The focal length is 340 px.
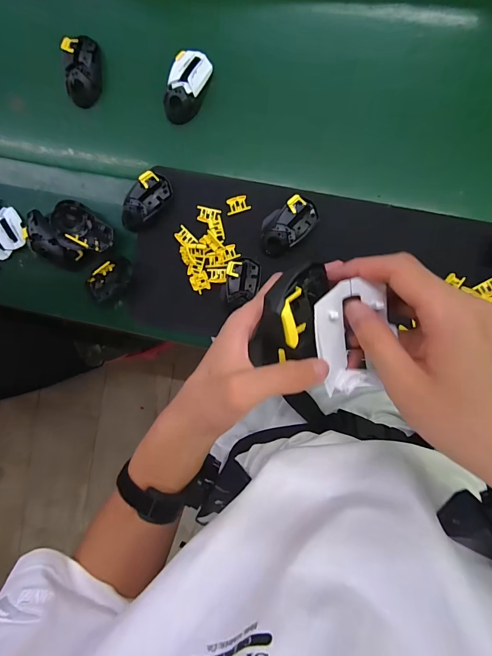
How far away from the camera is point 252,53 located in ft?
2.180

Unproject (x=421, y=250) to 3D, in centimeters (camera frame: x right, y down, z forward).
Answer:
(32.5, -14.6, 63.2)

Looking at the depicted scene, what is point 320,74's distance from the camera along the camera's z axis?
2.139 ft

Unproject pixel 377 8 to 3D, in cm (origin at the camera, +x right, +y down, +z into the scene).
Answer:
(23.0, -55.7, 58.7)

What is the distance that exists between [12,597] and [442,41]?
3.040ft

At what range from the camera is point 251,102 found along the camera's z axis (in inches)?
27.26

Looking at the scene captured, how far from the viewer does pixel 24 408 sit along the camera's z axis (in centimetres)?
160.2

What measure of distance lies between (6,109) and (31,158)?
5.63 inches

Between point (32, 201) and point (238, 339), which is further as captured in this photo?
point (32, 201)

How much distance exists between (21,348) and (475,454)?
0.943 meters

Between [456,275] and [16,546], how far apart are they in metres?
2.331

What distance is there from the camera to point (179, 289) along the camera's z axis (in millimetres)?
684

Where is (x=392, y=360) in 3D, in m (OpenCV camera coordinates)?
(0.088, 0.019, 0.205)

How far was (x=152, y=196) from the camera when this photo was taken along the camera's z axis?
2.080 feet

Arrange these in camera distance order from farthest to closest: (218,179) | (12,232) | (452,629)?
(12,232) → (218,179) → (452,629)

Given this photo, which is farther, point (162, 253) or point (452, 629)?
point (162, 253)

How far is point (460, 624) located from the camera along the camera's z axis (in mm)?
173

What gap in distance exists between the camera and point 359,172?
25.71 inches

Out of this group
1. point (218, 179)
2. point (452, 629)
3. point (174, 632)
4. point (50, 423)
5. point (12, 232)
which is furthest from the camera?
point (50, 423)

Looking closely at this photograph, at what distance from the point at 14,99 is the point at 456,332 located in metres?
0.955

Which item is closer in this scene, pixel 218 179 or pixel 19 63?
pixel 218 179

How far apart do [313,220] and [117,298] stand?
41.5cm

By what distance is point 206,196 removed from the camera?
2.094ft
